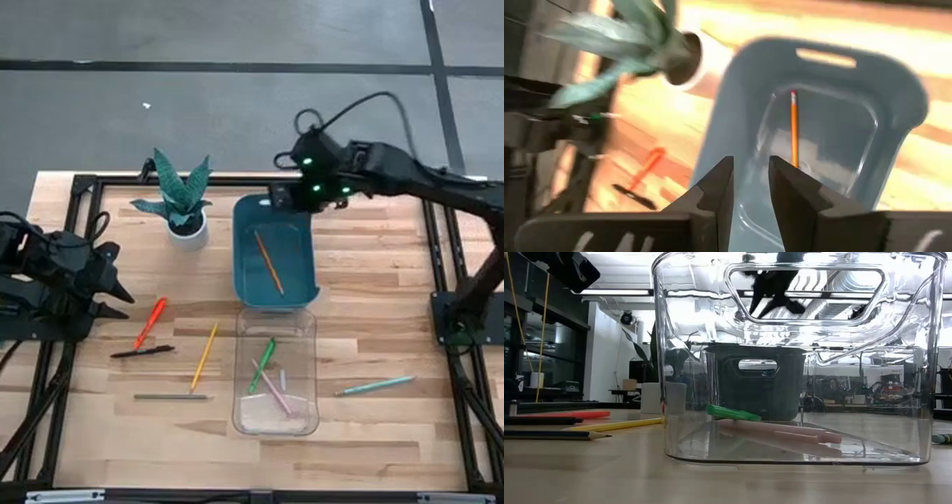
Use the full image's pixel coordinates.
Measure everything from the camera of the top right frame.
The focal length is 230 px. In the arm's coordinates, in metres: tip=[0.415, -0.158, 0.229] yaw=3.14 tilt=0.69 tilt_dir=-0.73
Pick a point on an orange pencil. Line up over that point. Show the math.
Orange pencil: at (794, 129)
Going straight down, the gripper lands at: (831, 152)
Error right in the picture ≈ -0.049 m
Error up in the picture ≈ 0.032 m
Picture right, in the arm's axes = (cos(yaw), sin(yaw)) = (cos(3.14), sin(3.14)) = (-1.000, 0.002)
Picture up, in the arm's axes = (-sin(yaw), cos(yaw)) = (-0.002, -1.000)
Move = error right × picture right + error up × picture up = -0.049 × (-1.000, 0.002) + 0.032 × (-0.002, -1.000) = (0.049, -0.032) m
Target = tip + move = (0.415, -0.158) + (0.049, -0.032) = (0.464, -0.190) m
Distance to move = √(0.049² + (-0.032)²) = 0.059 m
Lined up already (within 0.02 m)? 0.059 ≥ 0.02, so no
